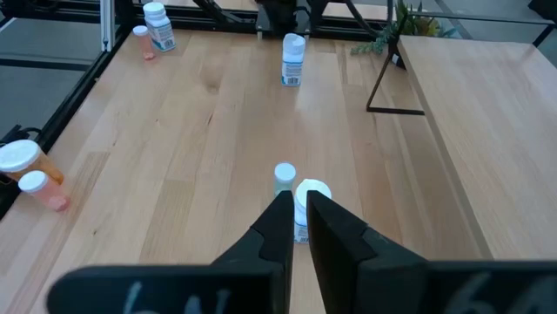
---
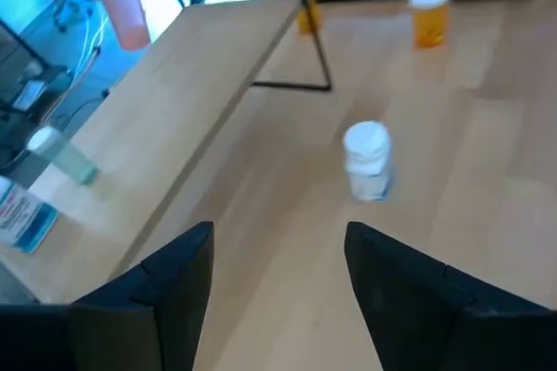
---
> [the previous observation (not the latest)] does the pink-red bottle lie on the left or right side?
left
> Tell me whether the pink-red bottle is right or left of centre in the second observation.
left
